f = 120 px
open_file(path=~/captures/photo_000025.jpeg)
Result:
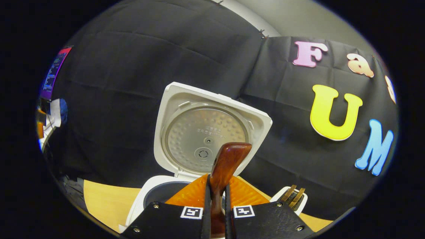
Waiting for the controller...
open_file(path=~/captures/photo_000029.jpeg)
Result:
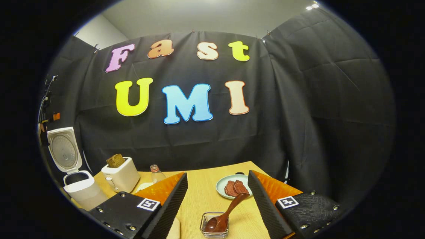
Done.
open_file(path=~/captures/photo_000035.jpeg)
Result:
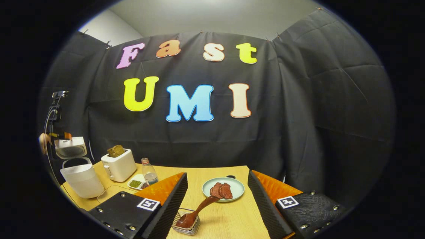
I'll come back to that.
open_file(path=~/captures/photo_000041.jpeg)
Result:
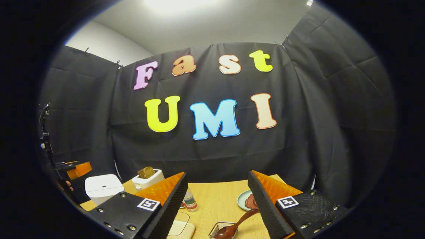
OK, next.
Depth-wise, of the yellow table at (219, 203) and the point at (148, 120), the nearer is the yellow table at (219, 203).
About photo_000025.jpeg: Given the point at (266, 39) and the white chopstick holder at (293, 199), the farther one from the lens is the point at (266, 39).
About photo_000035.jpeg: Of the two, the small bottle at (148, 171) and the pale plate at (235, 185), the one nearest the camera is the small bottle.
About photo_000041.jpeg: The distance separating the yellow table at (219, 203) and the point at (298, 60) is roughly 129.1 cm.
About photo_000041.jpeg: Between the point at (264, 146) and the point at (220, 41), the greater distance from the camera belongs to the point at (220, 41).
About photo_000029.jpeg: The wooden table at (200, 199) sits 41.3 cm from the camera.
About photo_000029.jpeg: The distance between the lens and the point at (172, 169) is 83.5 cm.
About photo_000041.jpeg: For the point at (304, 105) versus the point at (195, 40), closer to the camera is the point at (304, 105).
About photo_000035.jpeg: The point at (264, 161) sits 82.9 cm from the camera.
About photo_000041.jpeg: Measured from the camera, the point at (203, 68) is 99.8 cm away.
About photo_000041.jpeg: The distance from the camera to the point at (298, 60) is 71.3 cm.
